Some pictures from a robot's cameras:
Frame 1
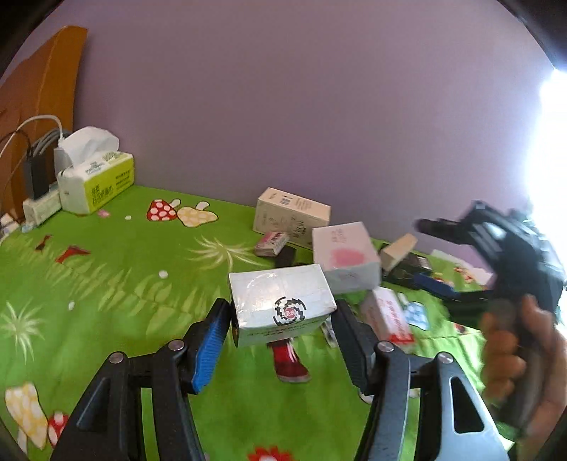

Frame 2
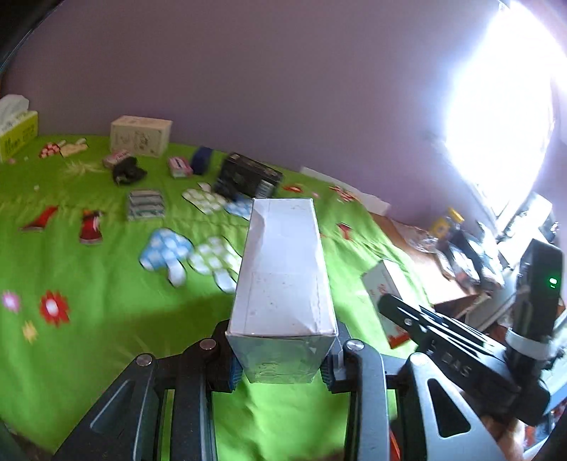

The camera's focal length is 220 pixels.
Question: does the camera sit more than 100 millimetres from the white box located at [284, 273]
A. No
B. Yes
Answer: A

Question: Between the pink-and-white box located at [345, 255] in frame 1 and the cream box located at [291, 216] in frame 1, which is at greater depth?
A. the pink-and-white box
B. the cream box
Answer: B

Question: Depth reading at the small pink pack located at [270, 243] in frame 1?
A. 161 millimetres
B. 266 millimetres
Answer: B

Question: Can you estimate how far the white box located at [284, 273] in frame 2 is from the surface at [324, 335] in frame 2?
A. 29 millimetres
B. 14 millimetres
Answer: A

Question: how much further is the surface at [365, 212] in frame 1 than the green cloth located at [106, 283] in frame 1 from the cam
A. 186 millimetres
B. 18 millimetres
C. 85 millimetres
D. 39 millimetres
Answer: A

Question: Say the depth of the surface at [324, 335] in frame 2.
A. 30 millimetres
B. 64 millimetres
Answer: B

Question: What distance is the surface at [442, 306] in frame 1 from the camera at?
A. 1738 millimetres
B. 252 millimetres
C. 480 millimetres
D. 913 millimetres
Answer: B

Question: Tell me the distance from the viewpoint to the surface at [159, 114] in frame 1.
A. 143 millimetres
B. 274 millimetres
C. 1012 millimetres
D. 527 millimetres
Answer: B

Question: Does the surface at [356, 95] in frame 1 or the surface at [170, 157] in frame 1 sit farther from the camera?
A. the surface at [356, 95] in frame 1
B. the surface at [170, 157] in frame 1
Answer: B

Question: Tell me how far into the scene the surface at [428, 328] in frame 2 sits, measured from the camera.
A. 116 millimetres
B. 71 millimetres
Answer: A

